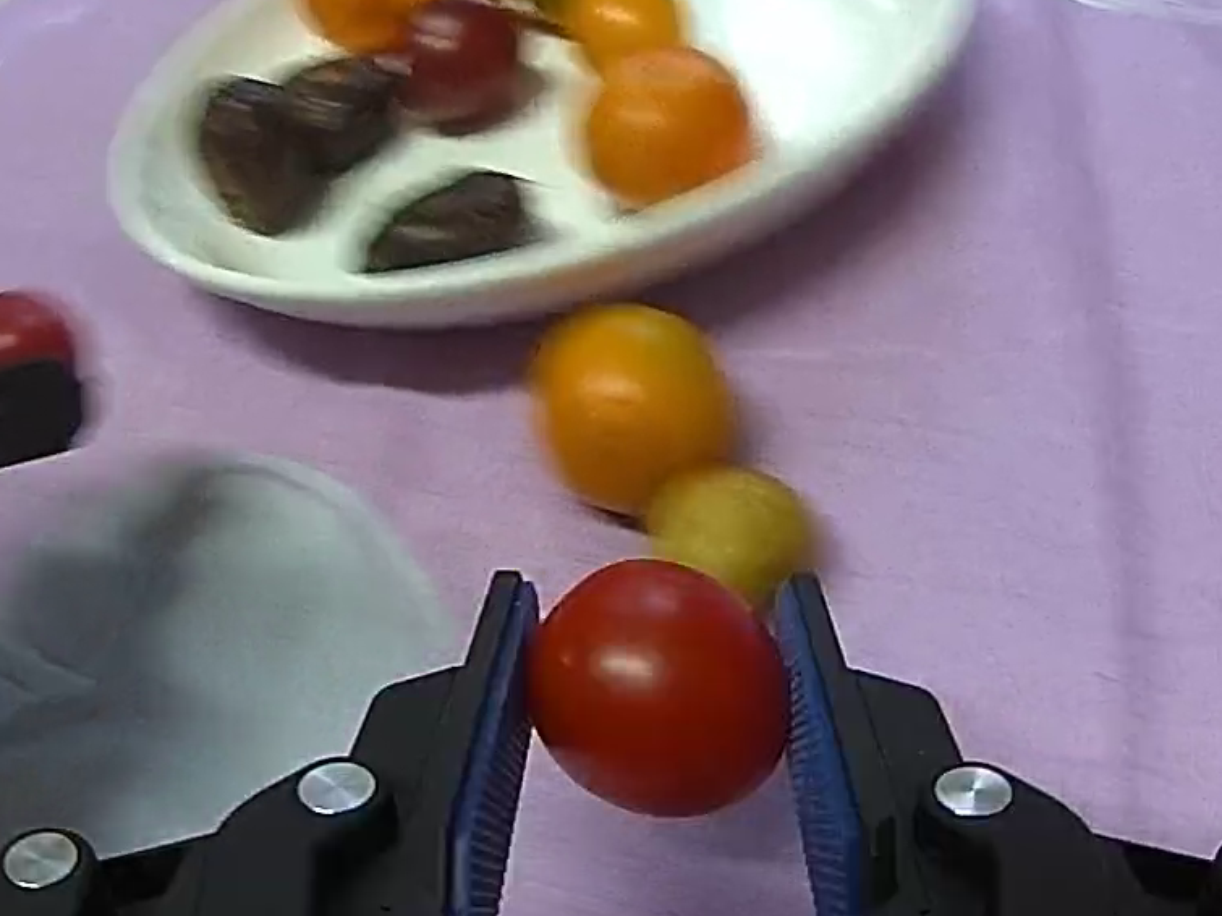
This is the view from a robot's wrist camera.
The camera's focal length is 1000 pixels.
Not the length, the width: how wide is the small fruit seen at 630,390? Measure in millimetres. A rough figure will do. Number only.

35

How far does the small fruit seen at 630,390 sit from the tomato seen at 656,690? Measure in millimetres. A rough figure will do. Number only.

78

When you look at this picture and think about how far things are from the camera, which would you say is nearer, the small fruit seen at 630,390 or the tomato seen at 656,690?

tomato

